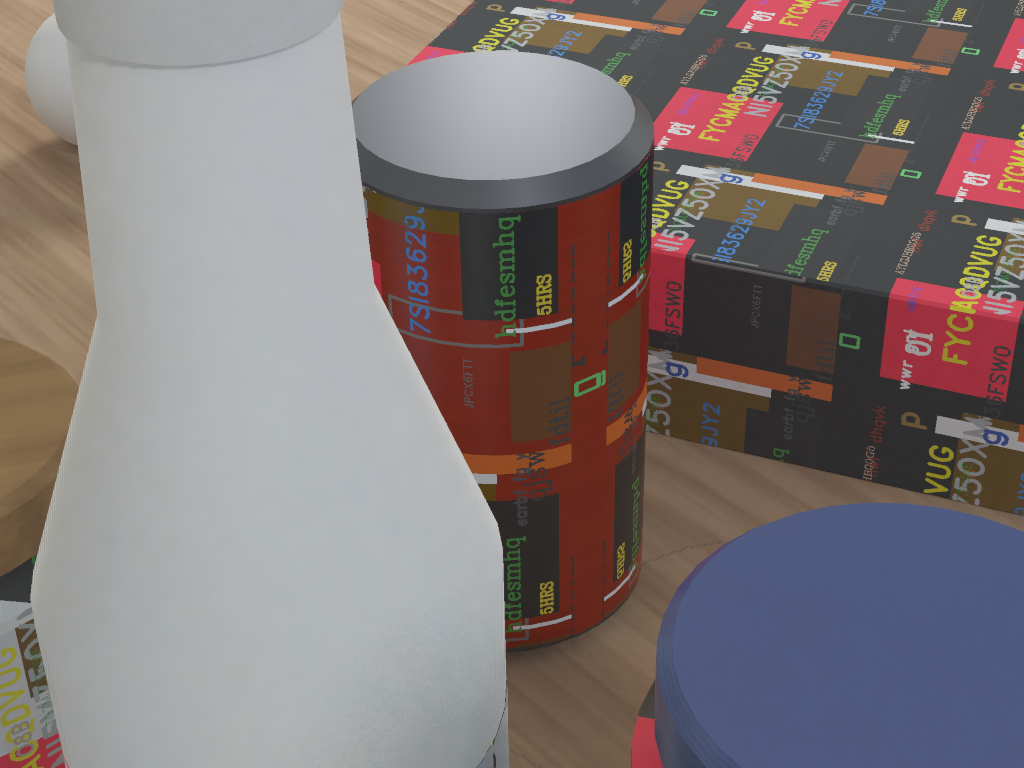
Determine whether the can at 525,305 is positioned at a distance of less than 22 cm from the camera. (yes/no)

No.

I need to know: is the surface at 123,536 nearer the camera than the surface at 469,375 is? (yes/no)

Yes.

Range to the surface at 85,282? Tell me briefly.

I'd say 55.7 cm.

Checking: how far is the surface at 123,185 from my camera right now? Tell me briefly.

19.1 cm from the camera.

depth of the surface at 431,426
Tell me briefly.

That's 22.2 cm.

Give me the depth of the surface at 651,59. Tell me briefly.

The depth is 54.7 cm.

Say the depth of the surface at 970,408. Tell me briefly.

Depth: 44.6 cm.

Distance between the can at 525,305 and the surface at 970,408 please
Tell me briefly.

They're about 13.8 cm apart.

